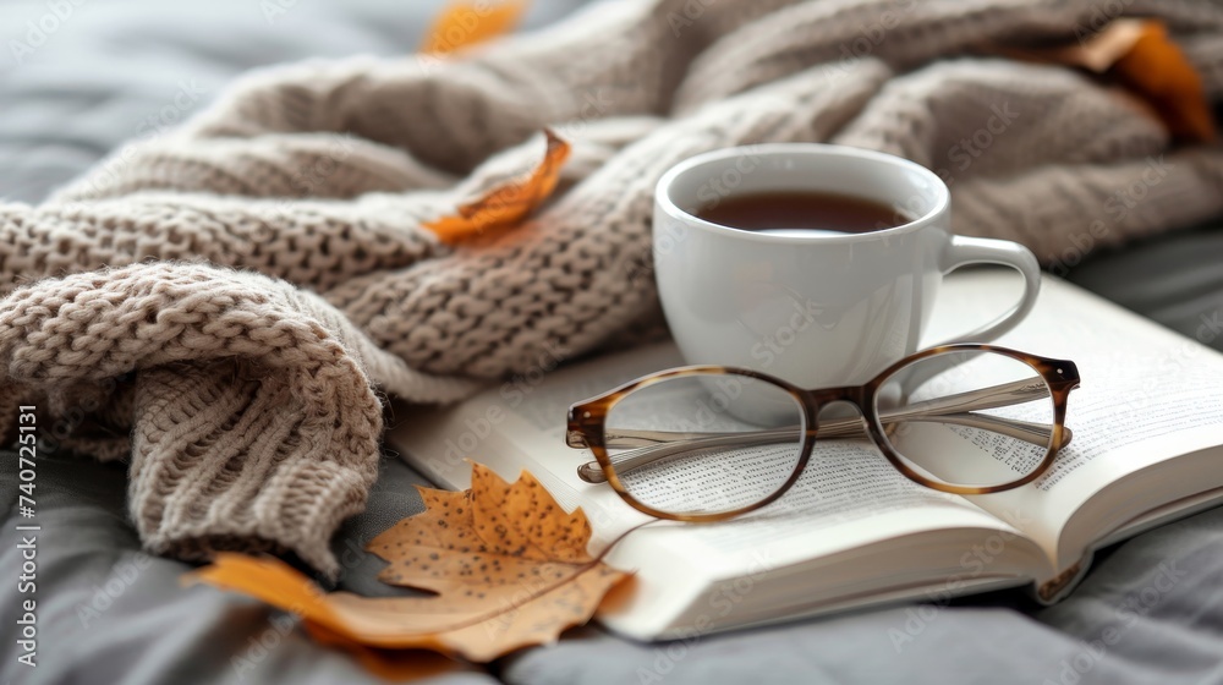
- real length of the tortoiseshell eyeglass frame seen at (x=811, y=406): 13.9 centimeters
- real length of the white ceramic mug seen at (x=815, y=272): 11.0 centimeters
- real length of the mug rim seen at (x=796, y=151): 8.9 centimeters
- real length of the eyeglasses seen at (x=783, y=426): 14.3 centimeters
